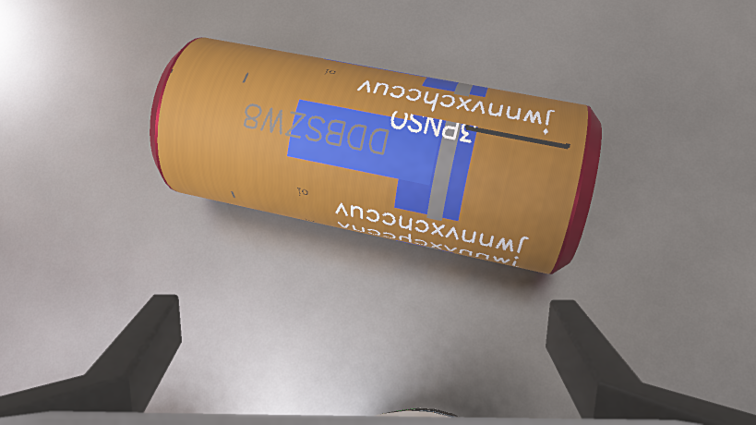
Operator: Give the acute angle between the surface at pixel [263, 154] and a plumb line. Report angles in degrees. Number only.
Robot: 54
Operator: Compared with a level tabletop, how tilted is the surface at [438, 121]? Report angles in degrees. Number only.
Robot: 7
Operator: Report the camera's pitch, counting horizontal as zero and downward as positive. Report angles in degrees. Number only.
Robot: 74
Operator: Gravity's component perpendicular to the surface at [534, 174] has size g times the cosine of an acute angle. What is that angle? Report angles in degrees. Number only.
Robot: 15
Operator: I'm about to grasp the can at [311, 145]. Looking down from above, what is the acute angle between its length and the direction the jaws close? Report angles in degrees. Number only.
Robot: 13
